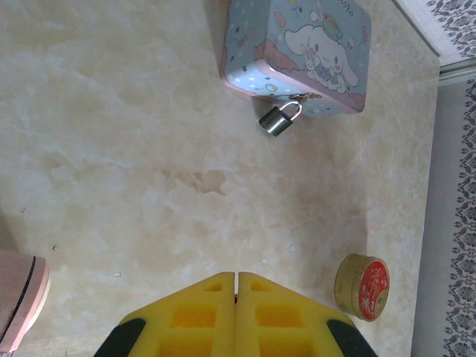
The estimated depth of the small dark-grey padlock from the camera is 34.5 cm.
